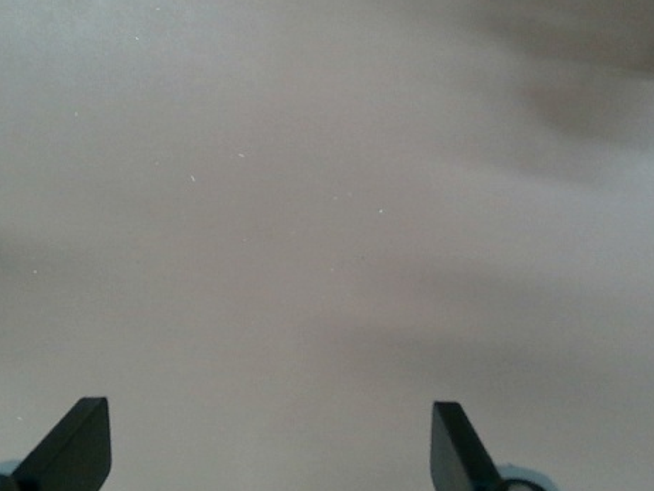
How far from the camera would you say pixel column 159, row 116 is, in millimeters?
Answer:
Approx. 527 millimeters.
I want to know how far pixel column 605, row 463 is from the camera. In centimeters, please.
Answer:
Approx. 64.1 centimeters.
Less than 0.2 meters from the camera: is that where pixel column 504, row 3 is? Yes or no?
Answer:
No.
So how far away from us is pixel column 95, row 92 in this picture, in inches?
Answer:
Approx. 20.4 inches.
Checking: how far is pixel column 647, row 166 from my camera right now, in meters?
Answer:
Approx. 0.557 meters.
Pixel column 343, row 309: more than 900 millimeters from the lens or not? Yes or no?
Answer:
No.
